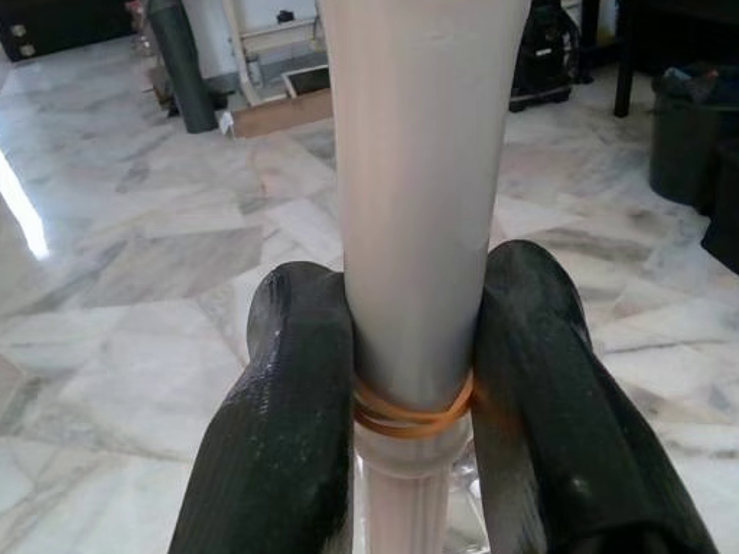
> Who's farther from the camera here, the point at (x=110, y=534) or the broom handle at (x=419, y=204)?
the point at (x=110, y=534)
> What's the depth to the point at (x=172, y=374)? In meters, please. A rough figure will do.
1.16 m
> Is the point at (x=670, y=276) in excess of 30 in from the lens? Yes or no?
yes
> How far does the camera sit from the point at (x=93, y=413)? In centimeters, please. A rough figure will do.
110 cm
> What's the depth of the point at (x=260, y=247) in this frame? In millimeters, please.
1481 mm
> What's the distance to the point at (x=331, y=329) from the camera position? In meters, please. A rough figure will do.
0.08 m
